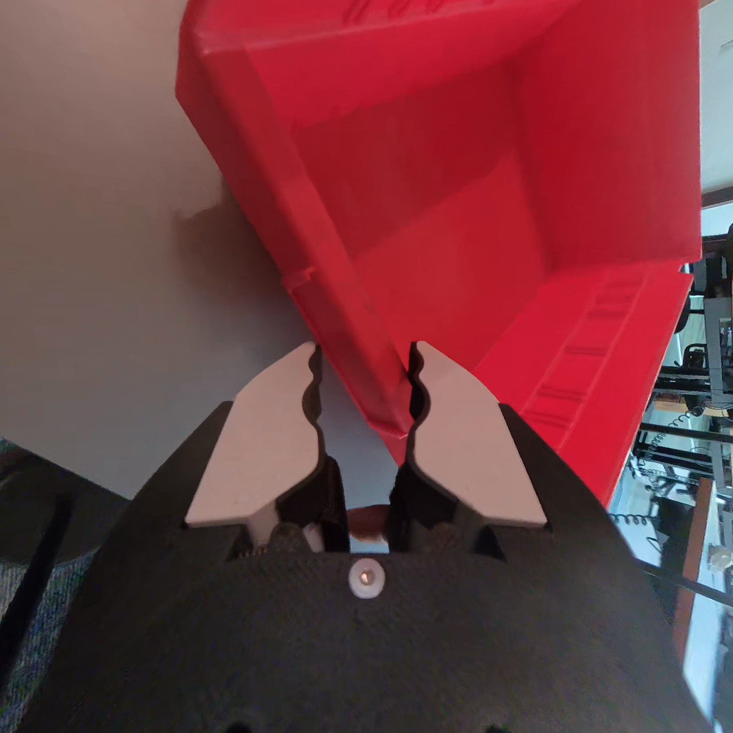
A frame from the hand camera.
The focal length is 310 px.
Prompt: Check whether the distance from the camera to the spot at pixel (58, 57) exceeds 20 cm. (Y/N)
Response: N

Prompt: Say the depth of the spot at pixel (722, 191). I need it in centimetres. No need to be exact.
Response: About 335 cm

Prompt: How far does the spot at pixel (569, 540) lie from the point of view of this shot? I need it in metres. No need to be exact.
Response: About 0.06 m

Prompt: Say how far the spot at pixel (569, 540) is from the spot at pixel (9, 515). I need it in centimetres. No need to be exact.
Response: About 85 cm

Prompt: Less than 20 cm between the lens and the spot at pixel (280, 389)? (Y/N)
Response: Y

